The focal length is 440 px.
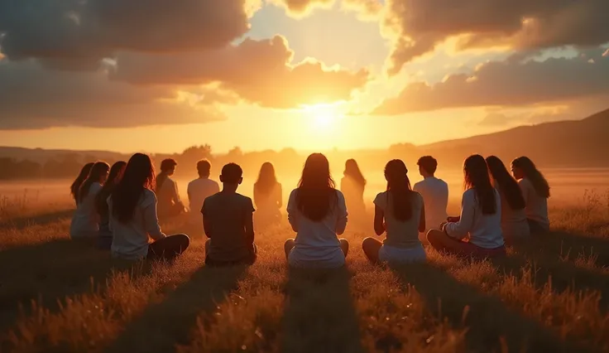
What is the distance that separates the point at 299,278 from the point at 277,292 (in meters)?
0.80

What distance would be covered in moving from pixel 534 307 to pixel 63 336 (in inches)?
183

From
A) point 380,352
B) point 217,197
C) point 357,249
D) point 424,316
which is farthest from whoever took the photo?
point 357,249

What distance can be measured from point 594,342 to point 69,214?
51.5 ft

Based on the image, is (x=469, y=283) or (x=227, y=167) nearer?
(x=469, y=283)

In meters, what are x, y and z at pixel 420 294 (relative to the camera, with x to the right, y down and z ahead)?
(1.34, 1.36, 5.07)

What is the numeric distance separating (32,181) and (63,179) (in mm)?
3948

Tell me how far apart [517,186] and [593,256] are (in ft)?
5.41

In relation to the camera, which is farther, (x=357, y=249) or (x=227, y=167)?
(x=357, y=249)

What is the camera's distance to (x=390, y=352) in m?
3.65

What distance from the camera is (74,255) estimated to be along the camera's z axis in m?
8.16

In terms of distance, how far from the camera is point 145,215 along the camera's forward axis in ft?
22.5

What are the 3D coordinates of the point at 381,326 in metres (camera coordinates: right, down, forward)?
(0.75, 1.45, 4.26)

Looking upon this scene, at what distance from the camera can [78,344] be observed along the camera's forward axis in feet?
12.9

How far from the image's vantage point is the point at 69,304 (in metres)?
4.22

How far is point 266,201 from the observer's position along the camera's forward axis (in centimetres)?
1216

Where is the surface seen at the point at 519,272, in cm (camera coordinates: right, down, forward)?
(298, 132, 609)

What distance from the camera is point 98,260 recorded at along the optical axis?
7.28 metres

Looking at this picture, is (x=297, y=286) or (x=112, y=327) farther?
(x=297, y=286)

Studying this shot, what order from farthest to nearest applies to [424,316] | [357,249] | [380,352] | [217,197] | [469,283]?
[357,249]
[217,197]
[469,283]
[424,316]
[380,352]

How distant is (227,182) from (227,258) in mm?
1219

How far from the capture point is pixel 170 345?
401 cm

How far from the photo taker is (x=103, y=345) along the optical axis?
3973 millimetres
